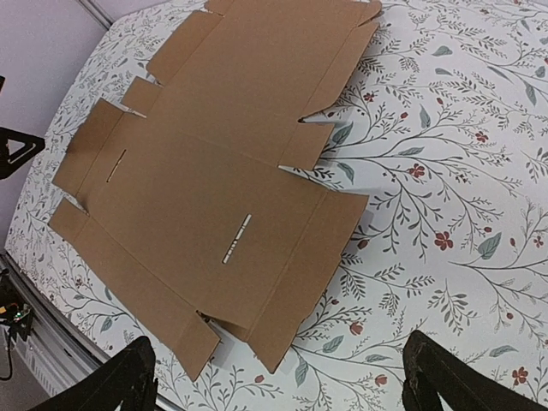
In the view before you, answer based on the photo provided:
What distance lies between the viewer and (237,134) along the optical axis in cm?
35.5

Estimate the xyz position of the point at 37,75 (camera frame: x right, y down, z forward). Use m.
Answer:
(-0.623, -0.336, 0.535)

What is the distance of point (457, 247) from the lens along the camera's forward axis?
0.237 metres

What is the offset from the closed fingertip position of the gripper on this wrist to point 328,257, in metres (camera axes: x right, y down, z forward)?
(0.044, -0.007, 0.152)

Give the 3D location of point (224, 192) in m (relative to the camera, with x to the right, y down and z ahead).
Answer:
(-0.058, -0.014, 0.334)

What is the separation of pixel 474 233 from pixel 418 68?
8.27 inches

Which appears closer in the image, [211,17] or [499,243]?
[499,243]

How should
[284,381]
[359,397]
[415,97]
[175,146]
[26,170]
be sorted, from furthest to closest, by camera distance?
[26,170] > [175,146] > [415,97] > [284,381] > [359,397]

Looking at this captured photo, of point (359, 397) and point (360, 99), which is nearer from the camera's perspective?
point (359, 397)

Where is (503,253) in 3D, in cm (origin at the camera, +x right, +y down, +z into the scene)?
(21.9, 4.8, 21.8)

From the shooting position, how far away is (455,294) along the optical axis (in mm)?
225

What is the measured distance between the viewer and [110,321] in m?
0.332

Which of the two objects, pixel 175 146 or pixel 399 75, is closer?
pixel 399 75

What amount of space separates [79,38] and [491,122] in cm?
96.2

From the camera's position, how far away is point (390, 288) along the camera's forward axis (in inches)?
9.72

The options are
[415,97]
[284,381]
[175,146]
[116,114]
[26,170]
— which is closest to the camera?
[284,381]

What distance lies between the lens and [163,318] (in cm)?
30.8

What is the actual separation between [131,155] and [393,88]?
15.02 inches

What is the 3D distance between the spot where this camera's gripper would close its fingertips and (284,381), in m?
0.196

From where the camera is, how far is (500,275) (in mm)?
214

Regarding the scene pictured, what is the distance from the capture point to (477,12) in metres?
0.304

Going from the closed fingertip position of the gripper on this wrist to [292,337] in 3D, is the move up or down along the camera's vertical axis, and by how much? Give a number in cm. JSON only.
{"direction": "down", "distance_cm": 5.8}

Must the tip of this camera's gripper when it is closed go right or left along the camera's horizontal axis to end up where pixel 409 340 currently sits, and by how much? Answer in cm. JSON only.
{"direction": "right", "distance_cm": 4.7}

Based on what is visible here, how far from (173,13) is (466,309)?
0.739 metres

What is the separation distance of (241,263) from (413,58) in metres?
0.325

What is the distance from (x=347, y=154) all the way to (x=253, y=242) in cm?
13.6

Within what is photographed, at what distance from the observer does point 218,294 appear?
297 millimetres
